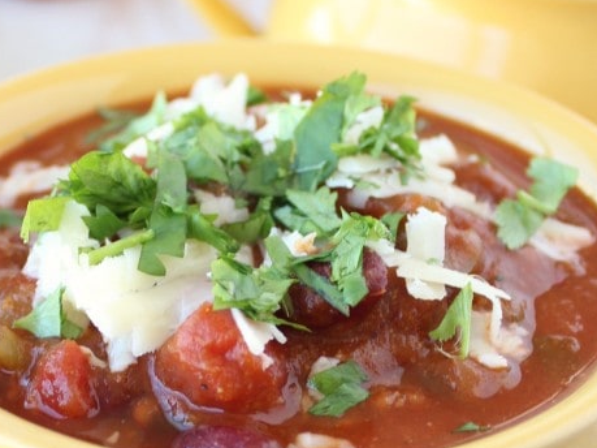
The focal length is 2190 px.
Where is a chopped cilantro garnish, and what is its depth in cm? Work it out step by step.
Pixel: (533, 201)
Endpoints: (502, 241), (563, 164)
Size in pixels = sqrt((563 - 502)^2 + (241 - 164)^2) = 98 px
Actual size: about 1.6 cm
Depth = focal length * actual size / size in pixels = 2190 * 1.6 / 98 = 35.8 cm
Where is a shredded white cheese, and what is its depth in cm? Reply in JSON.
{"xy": [21, 182], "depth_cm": 36.7}
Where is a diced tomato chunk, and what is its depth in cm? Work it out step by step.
Pixel: (220, 365)
Endpoints: (165, 343), (282, 391)
Size in pixels = sqrt((282 - 165)^2 + (391 - 343)^2) = 126 px
Actual size: about 1.8 cm
Depth = focal length * actual size / size in pixels = 2190 * 1.8 / 126 = 31.3 cm
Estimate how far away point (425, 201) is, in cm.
34.3
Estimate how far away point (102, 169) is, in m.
0.34
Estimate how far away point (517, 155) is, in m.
0.38
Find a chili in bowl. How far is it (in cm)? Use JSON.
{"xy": [268, 276], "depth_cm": 32.5}
